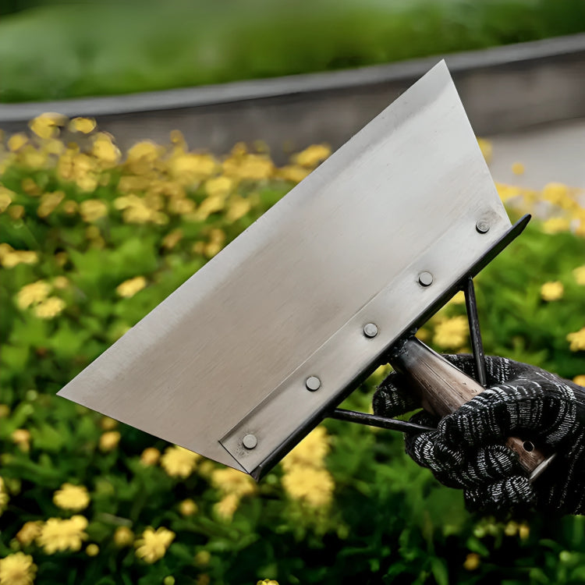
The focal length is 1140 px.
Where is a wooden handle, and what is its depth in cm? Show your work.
Location: (452, 393)
Opposite edges: (399, 349), (543, 468)
Apparent size = sqrt((543 - 399)^2 + (468 - 349)^2) = 187 px
Actual size: about 11.5 cm
Distance = focal length * actual size / apparent size = 1140 * 11.5 / 187 = 70.1 cm
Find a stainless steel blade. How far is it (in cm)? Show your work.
Location: (309, 289)
Opposite edges: (143, 430), (474, 143)
Apparent size = sqrt((474 - 143)^2 + (430 - 143)^2) = 438 px
Actual size: about 26.4 cm
Distance = focal length * actual size / apparent size = 1140 * 26.4 / 438 = 68.7 cm
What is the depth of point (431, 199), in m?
0.698
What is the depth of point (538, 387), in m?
0.691
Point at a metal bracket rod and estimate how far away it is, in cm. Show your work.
Location: (475, 331)
Opposite edges: (467, 278), (483, 387)
Apparent size = sqrt((483 - 467)^2 + (387 - 278)^2) = 110 px
Actual size: about 6.8 cm
Distance = focal length * actual size / apparent size = 1140 * 6.8 / 110 = 70.5 cm
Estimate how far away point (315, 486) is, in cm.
98.0
